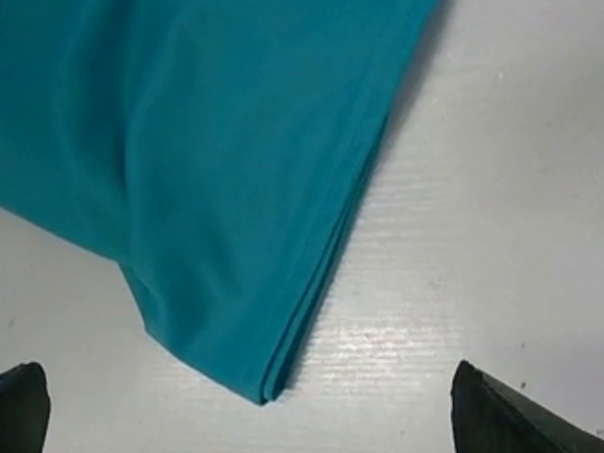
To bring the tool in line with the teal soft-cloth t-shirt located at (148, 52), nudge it left.
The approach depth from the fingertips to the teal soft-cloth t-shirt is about 22.0 cm.
